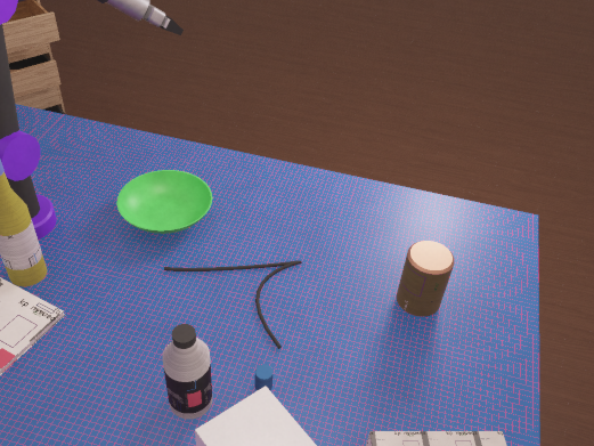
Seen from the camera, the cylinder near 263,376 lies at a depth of 0.891 m.
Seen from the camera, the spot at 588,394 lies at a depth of 1.732 m.
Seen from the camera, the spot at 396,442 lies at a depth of 0.824 m.
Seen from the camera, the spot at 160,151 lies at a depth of 1.330 m.
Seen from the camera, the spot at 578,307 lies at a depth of 1.969 m.
